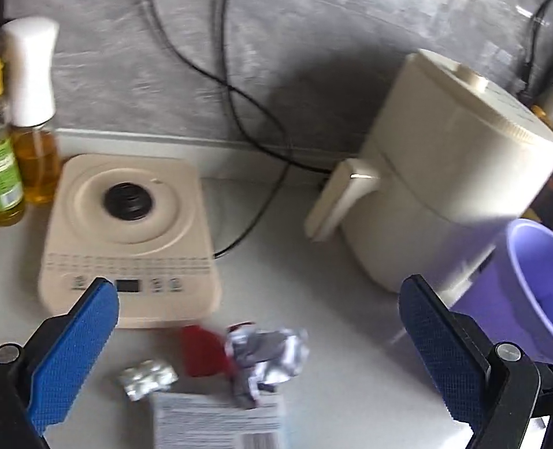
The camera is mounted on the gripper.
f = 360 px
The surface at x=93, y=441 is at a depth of 22 centimeters.
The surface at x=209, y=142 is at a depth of 45 centimeters.
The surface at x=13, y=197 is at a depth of 30 centimeters.
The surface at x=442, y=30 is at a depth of 41 centimeters.
